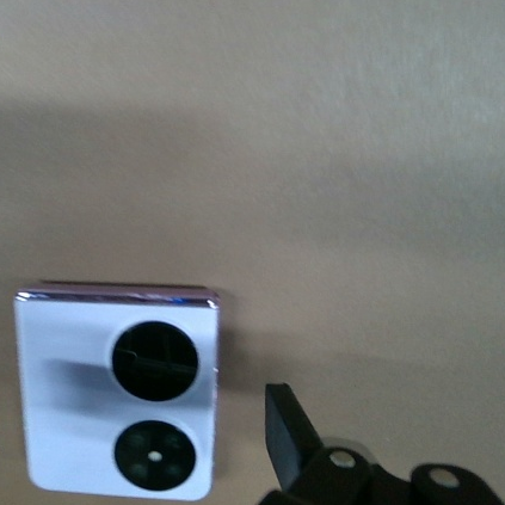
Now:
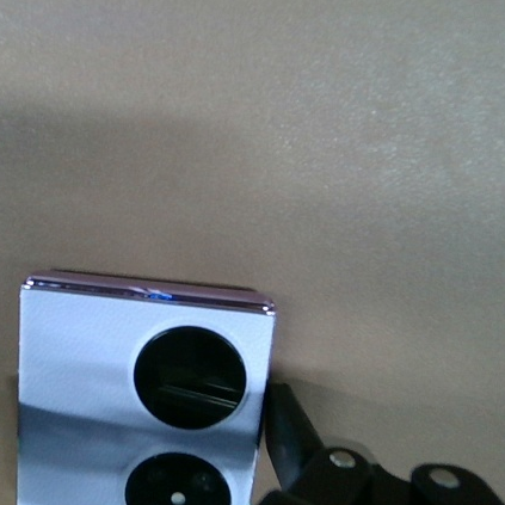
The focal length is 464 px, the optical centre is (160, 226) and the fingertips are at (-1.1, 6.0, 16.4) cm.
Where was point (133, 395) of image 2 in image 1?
[111, 377]
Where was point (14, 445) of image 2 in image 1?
[21, 425]
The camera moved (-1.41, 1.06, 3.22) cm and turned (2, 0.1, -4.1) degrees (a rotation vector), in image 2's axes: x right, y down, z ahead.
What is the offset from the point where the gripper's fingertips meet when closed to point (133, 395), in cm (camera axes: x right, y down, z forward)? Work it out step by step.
Match in image 1: (111, 377)
Lens distortion: small
Corrected for the turn = (111, 377) rotated by (-2, -0.1, 4.1) degrees = (98, 391)
Shift in x = 98 − 133 = -35 px
Pixels from centre = 98 − 160 = -62 px
Depth = (focal length × move right − pixels from centre × move ahead) / shift = (464 × (-1.41) − (-62) × 3.22) / (-35) = (-654.24 − (-199.64)) / (-35) = -454.6 / (-35) = 13.0 cm
Right of the camera = (x − centre x) × depth / focal length = (133 − 160) × 13.0 / 464 = -0.8 cm
Down from the camera = (y − centre y) × depth / focal length = (395 − 226) × 13.0 / 464 = 4.7 cm
Offset = (right, down, depth) − fingertips = (-0.8, 4.7, 13.0) − (-1.1, 6.0, 16.4) = (0.3, -1.3, -3.4) cm
Would the fingertips close on that exact spot? maybe
